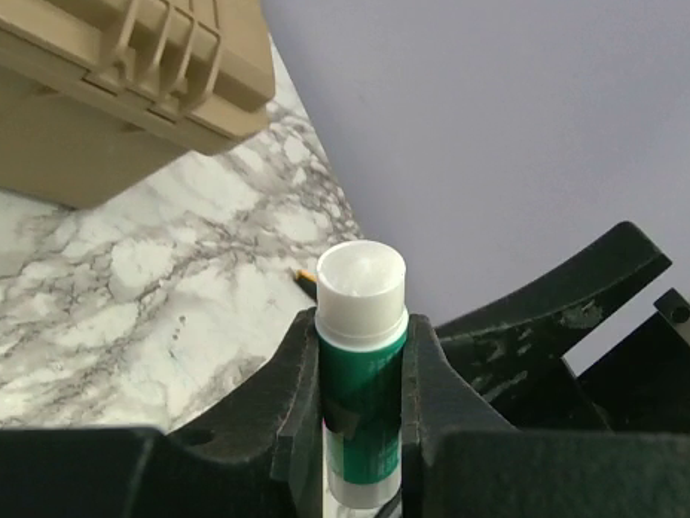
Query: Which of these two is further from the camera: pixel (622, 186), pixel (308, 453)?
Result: Pixel (622, 186), I'd say.
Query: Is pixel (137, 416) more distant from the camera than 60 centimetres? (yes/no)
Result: No
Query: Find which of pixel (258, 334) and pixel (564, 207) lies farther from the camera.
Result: The farther one is pixel (564, 207).
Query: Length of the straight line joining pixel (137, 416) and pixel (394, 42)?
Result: approx 59.7 centimetres
